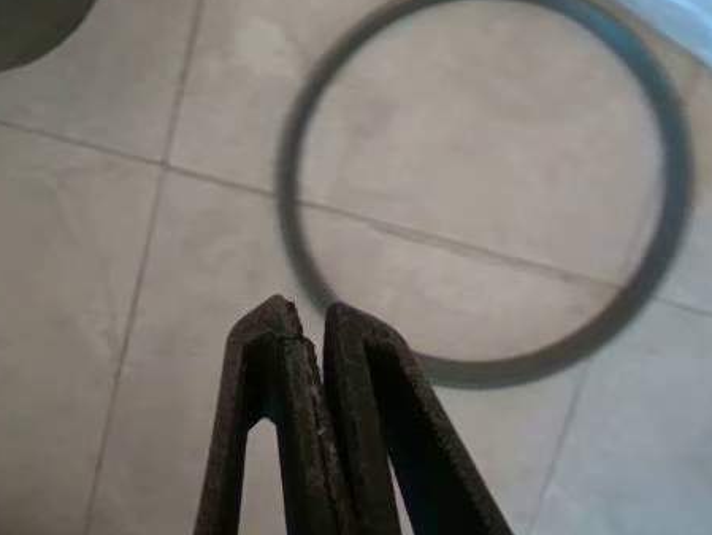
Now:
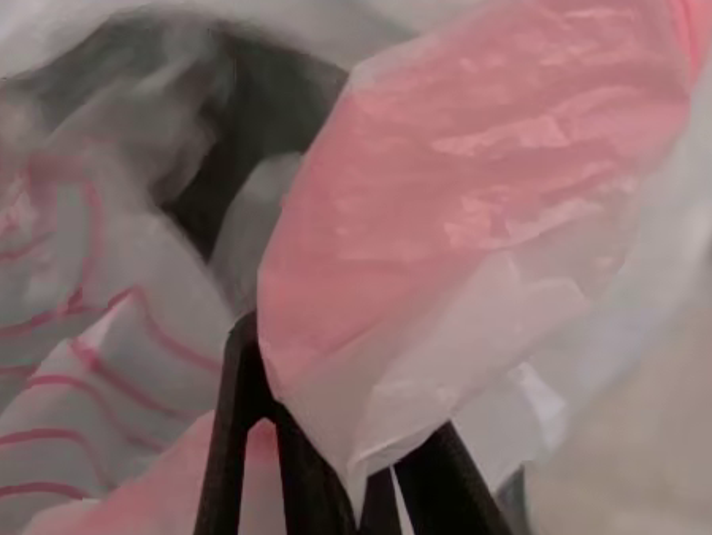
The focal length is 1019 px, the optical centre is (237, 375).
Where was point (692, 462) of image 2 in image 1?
[449, 200]
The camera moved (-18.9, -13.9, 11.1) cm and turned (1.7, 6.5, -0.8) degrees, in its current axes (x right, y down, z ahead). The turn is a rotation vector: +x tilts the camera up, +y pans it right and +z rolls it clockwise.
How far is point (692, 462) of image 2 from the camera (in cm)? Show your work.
In image 1: (449, 200)
Lens distortion: small
Without the rotation = (449, 200) rotated by (-1.7, -6.5, 0.8) degrees = (332, 236)
Parallax in x = 332 - 692 = -360 px
Pixels from centre = 332 - 237 = 95 px
Depth = (focal length × move right - pixels from centre × move ahead) / parallax = (1019 × (-18.9) - 95 × 11.1) / (-360) = (-19259.1 - 1054.5) / (-360) = -20313.6 / (-360) = 56.4 cm
